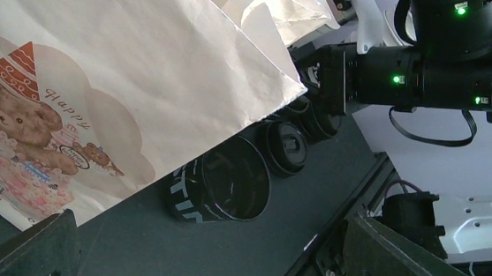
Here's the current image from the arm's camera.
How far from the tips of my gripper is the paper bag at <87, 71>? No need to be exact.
0.09 metres
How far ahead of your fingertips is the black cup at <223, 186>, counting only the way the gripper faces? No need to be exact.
0.25 metres
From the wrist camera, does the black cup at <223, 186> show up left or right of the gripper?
Right
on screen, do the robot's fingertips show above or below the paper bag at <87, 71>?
Below
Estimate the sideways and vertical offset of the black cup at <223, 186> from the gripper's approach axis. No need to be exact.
Right by 0.01 metres, down by 0.17 metres
